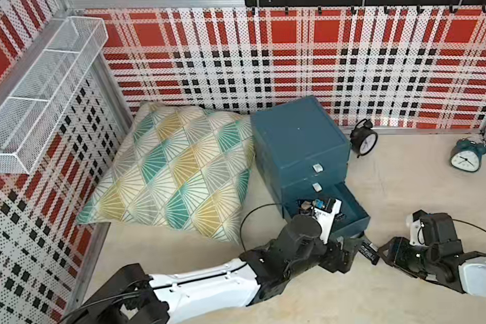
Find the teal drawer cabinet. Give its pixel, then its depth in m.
(302, 155), 0.874 m
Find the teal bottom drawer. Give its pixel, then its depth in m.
(351, 215), 1.022 m
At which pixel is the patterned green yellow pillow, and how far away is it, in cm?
(181, 166), 94.4 cm
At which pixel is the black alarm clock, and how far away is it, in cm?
(363, 138), 112.1 cm
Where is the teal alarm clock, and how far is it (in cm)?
(467, 155), 110.4 cm
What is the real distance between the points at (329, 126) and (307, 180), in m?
0.148
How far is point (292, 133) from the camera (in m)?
0.925
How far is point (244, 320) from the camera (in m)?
0.858
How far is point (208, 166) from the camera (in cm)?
95.3
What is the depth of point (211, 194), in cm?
92.1
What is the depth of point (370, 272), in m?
0.933
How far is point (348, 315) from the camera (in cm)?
86.4
